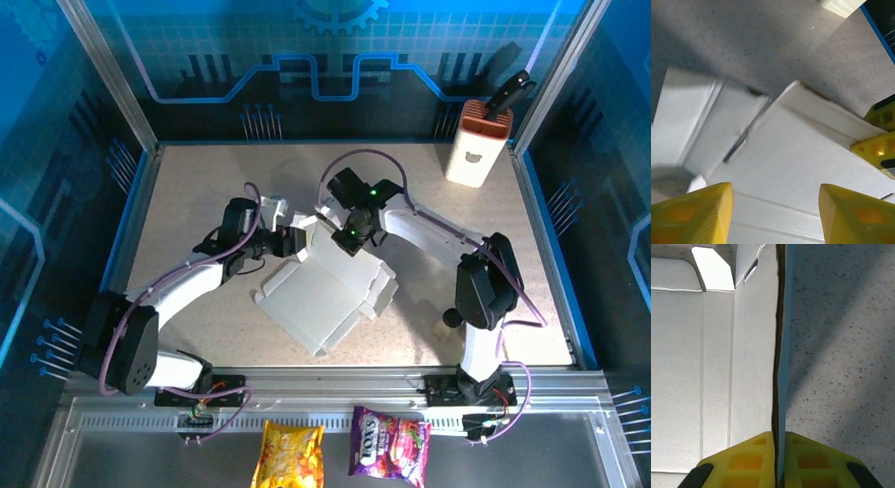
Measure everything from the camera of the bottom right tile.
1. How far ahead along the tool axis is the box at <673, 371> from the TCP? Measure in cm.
11.1 cm.
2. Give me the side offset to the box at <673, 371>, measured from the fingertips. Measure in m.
Left: 0.106 m.
